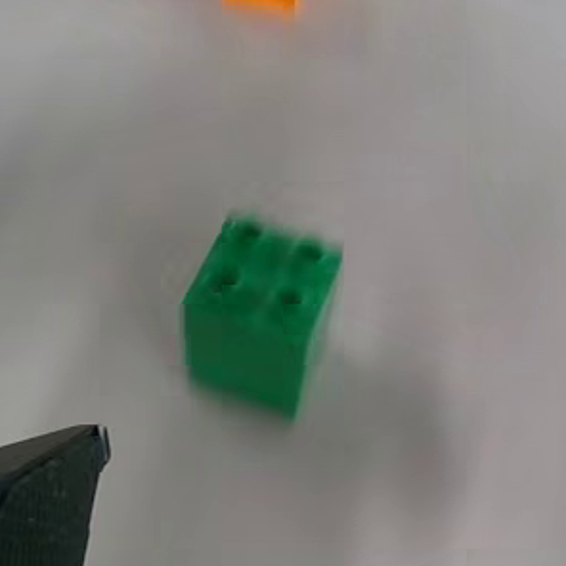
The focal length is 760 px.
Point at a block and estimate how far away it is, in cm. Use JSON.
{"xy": [262, 314], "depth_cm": 17.0}
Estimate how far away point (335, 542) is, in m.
0.179
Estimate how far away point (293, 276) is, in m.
0.177
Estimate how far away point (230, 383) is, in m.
0.190
